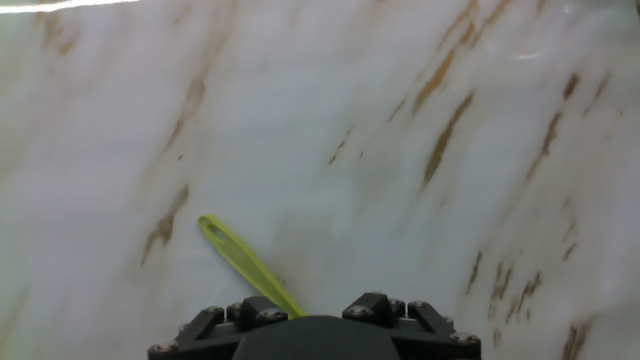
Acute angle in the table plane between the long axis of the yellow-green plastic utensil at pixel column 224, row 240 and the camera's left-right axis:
44 degrees
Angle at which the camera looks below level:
85 degrees
